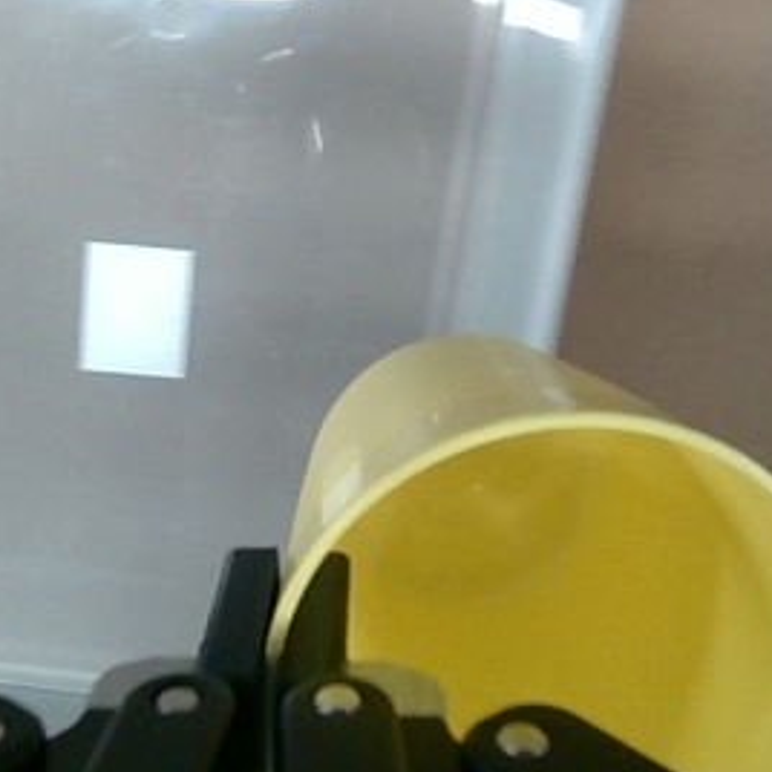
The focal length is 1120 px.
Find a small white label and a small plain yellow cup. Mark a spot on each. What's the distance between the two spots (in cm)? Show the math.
Small white label: at (136, 286), depth ≈ 38.4 cm
Small plain yellow cup: at (554, 545), depth ≈ 21.4 cm
Difference in the image plane ≈ 12.1 cm
Depth difference = 38.4 - 21.4 = 17.0 cm
Distance = √(difference in the image plane² + depth difference²) = √(12.1² + 17.0²) = 20.9 cm
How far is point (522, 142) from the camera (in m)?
0.363
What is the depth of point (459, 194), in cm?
38.1
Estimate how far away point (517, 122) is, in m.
0.371
